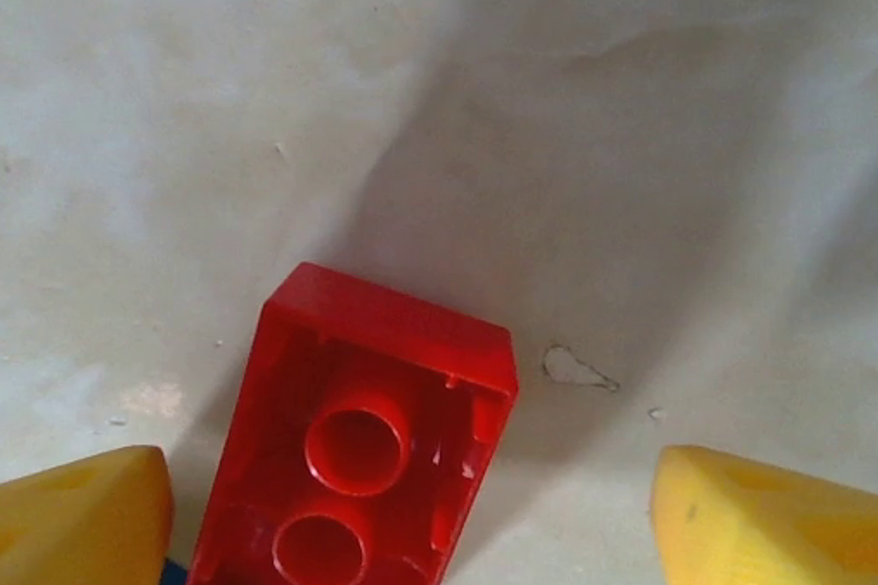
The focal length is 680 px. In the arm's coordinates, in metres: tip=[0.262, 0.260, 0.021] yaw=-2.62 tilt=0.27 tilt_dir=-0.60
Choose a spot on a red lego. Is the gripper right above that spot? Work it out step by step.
Red lego: at (380, 393)
Where the gripper would land: (413, 480)
Offset right in the picture ~ -0.004 m
Offset up in the picture ~ 0.016 m
Picture right, in the arm's axes = (cos(yaw), sin(yaw)) = (cos(-2.62), sin(-2.62)) = (-0.867, -0.498)
Picture up, in the arm's axes = (-sin(yaw), cos(yaw)) = (0.498, -0.867)
Move = offset right * picture right + offset up * picture up = -0.004 * (-0.867, -0.498) + 0.016 * (0.498, -0.867) = (0.011, -0.012) m
Goal = tip + move = (0.262, 0.260) + (0.011, -0.012) = (0.273, 0.248) m
Length of the move = sqrt(0.011**2 + (-0.012)**2) = 0.016 m
Lined up (within 0.02 m)? 0.016 < 0.02, so yes
